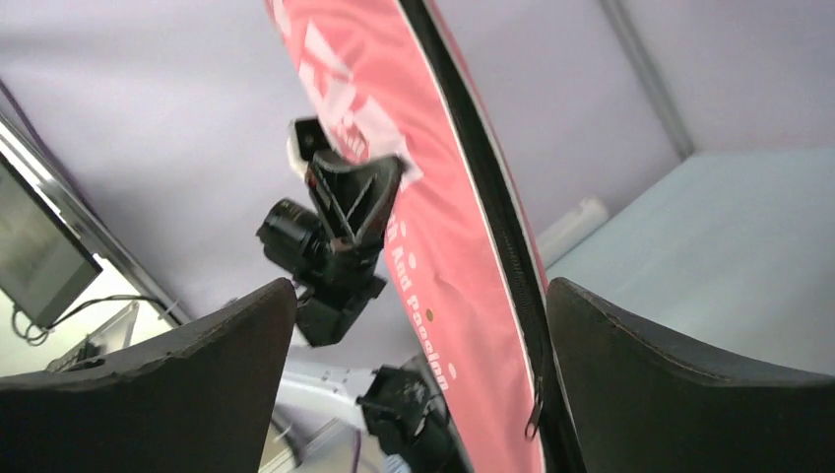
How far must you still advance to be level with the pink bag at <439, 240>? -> 0.085 m.
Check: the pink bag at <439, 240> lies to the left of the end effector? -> No.
